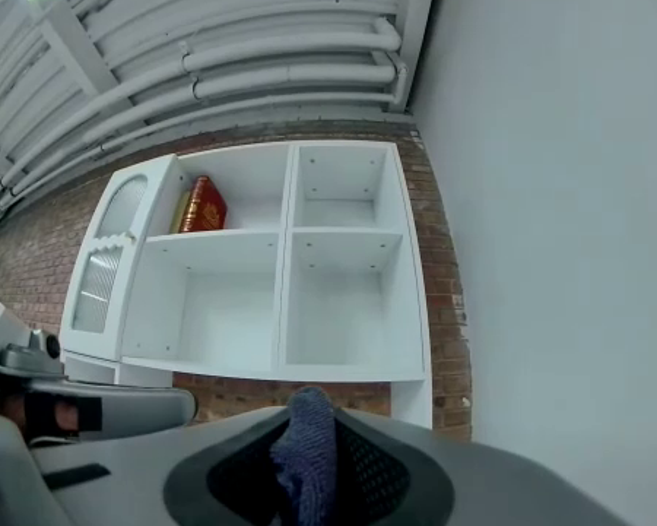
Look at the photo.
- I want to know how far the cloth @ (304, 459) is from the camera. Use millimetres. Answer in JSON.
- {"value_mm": 59}
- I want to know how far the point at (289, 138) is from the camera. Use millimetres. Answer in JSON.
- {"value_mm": 1127}
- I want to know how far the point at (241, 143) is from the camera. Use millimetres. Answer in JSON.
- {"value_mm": 1124}
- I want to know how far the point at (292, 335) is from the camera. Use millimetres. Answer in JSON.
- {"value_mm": 479}
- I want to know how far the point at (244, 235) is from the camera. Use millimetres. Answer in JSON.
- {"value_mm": 511}
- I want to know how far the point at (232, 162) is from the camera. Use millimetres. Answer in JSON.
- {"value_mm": 672}
